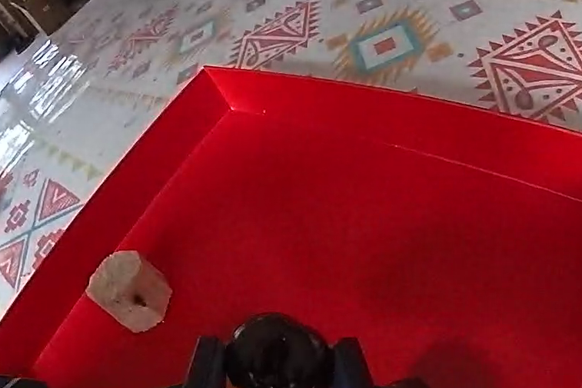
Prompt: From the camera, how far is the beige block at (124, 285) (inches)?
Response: 7.8 in

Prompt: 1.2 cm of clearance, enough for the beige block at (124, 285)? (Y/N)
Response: N

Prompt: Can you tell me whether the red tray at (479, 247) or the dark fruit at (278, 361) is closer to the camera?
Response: the dark fruit

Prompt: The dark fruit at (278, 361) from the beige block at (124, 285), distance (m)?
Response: 0.110 m

